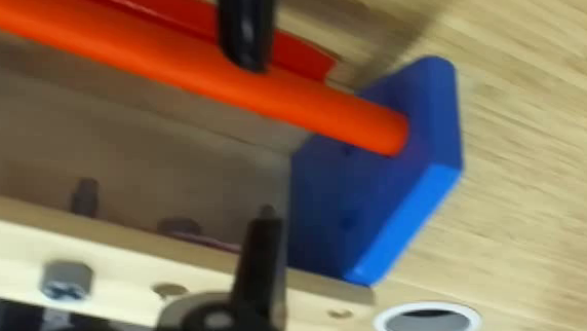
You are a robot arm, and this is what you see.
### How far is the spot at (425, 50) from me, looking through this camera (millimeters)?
Approximately 360 millimeters.

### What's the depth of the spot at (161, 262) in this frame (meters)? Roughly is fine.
Approximately 0.29 meters.

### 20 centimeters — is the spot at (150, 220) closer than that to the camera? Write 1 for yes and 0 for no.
0

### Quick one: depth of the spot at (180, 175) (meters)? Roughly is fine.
Approximately 0.38 meters.

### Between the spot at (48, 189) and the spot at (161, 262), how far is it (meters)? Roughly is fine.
Approximately 0.08 meters.

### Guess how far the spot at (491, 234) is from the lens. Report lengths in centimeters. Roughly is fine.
Approximately 52 centimeters.

